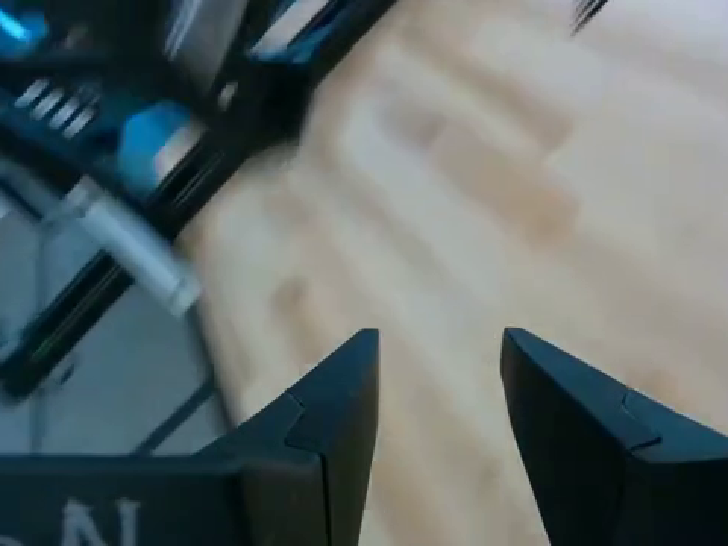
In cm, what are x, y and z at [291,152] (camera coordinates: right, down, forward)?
(-6.9, -11.8, 49.2)

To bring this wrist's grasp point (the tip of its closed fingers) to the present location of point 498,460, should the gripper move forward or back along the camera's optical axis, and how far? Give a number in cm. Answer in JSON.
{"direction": "forward", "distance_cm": 14.2}

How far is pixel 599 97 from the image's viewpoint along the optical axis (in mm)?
303

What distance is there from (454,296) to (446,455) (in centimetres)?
9.5

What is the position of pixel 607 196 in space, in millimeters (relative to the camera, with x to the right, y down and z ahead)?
(141, -44, 273)

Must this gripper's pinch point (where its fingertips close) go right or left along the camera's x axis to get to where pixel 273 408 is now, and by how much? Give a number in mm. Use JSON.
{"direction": "left", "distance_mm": 32}

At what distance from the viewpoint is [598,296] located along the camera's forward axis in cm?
25.3

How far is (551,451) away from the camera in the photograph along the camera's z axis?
0.079 m

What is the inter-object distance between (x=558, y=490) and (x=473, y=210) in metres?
0.265

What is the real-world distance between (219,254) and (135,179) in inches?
4.97

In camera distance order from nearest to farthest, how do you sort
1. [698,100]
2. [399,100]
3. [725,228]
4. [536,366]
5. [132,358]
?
[536,366] < [725,228] < [698,100] < [399,100] < [132,358]

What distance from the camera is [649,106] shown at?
0.279 metres

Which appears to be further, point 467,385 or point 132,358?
point 132,358

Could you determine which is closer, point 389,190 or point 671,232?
point 671,232

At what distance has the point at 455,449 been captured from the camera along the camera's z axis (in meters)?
0.266

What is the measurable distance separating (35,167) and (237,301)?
0.222m

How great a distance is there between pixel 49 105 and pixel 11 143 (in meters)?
0.046

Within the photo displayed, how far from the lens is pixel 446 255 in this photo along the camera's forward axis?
325 mm

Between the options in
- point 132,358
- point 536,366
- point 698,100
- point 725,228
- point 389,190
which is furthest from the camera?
point 132,358

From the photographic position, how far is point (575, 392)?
2.89 inches

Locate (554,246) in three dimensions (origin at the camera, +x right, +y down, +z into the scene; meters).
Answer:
(0.112, -0.016, 0.281)

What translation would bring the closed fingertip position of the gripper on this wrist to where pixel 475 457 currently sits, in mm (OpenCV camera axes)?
(40, 80, 150)

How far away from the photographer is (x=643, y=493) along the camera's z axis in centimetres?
5.6

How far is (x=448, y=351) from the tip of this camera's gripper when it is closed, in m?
0.192

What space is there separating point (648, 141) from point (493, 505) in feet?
0.720

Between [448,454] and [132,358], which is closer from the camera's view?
[448,454]

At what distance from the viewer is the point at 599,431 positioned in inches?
2.52
